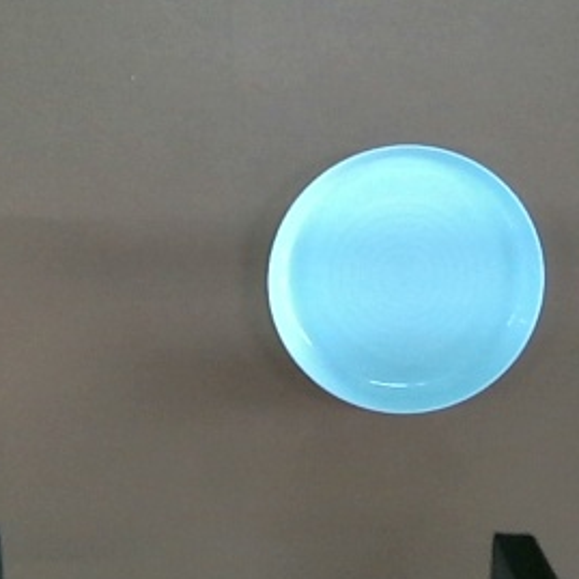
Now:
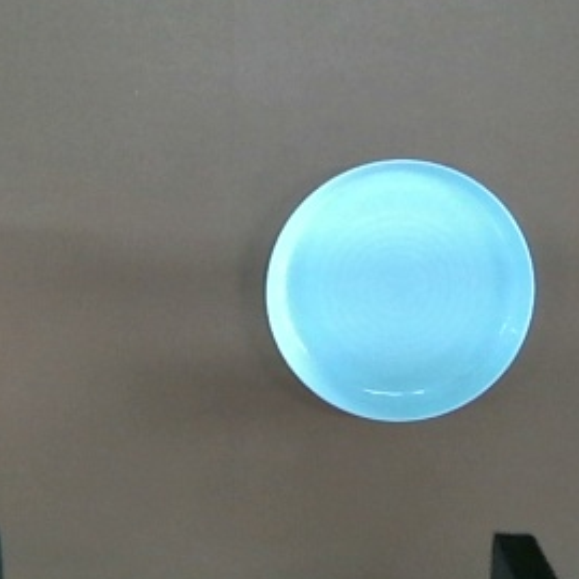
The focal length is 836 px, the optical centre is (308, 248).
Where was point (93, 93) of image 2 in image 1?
[89, 79]
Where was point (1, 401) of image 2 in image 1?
out of view
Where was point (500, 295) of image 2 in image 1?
[509, 284]
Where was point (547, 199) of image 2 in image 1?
[557, 184]
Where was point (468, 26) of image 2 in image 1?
[475, 6]
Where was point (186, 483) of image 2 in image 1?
[188, 476]
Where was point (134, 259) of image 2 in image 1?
[133, 249]
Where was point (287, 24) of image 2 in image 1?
[287, 6]
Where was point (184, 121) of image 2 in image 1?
[182, 107]
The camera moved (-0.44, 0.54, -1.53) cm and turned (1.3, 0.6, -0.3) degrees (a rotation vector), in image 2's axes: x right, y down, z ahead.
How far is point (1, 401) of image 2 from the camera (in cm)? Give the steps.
Same point in image 1: out of view, so can't triangulate
Estimated depth ≈ 60.6 cm
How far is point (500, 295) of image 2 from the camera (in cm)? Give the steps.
Same point in image 1: (509, 284)
Lens distortion: small
Corrected for the turn = (509, 284) rotated by (-1.3, -0.6, 0.3) degrees = (500, 304)
Shift in y = 304 - 295 = 9 px, too small to triangulate
Estimated depth ≈ 58.8 cm
